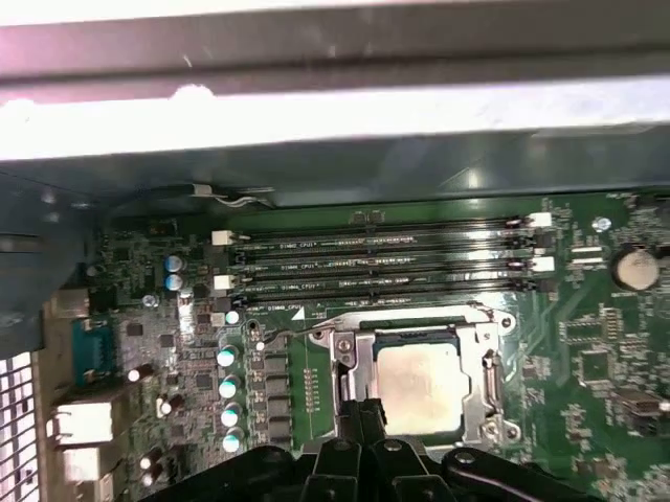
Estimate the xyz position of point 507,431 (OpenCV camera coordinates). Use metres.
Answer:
(0.088, 0.089, 0.209)

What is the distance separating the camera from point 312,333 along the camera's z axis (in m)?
0.21

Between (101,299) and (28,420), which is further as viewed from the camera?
(101,299)

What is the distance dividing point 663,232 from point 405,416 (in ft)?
0.54

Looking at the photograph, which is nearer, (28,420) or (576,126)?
(576,126)

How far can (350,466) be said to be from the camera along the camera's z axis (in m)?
0.10

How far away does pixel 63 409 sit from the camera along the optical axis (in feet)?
0.58

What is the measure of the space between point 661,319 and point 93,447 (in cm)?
28.1

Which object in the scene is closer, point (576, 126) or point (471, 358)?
point (576, 126)

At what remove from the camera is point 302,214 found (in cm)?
20.9

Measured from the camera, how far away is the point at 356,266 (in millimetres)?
208

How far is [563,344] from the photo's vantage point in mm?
211

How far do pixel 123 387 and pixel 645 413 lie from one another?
0.828 ft

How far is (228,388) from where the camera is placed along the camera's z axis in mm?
200

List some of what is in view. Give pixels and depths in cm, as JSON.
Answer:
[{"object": "cpu", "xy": [419, 387], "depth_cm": 20.1}]

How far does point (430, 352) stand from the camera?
7.93 inches

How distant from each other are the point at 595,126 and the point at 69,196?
6.20 inches

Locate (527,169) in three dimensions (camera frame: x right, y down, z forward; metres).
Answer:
(0.075, -0.034, 0.160)
